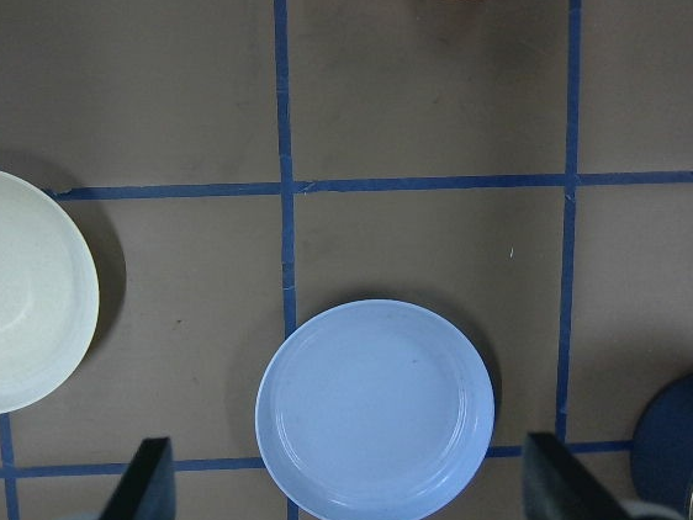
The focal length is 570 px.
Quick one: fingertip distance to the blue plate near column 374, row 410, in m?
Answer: 0.356 m
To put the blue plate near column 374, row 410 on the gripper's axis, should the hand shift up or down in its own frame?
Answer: down
